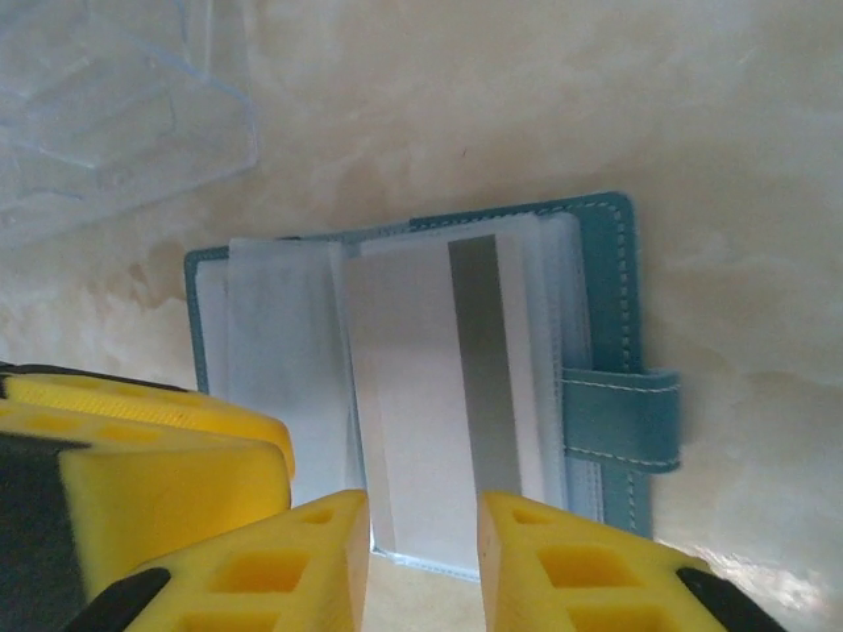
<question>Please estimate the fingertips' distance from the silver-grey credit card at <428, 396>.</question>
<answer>48 mm</answer>
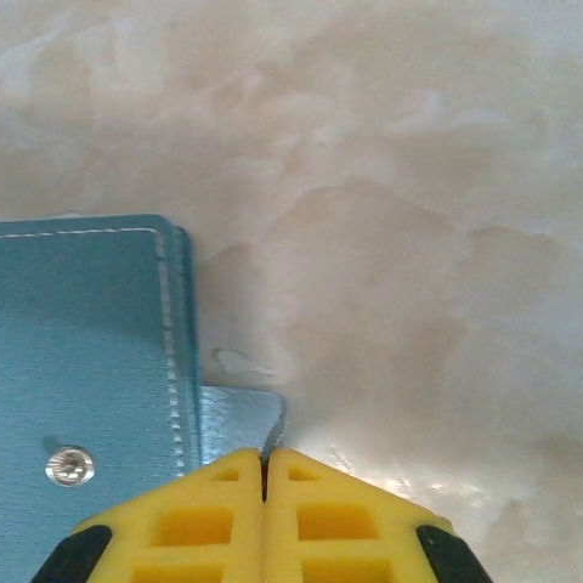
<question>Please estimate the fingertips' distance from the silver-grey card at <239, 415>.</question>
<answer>33 mm</answer>
